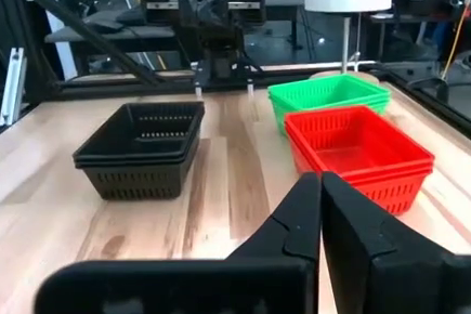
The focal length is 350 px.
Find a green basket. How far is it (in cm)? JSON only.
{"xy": [336, 91], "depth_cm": 59.5}
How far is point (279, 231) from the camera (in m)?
0.067
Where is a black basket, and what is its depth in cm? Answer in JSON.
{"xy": [135, 156], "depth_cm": 35.1}
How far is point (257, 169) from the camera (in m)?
0.454
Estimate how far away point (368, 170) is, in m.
0.315
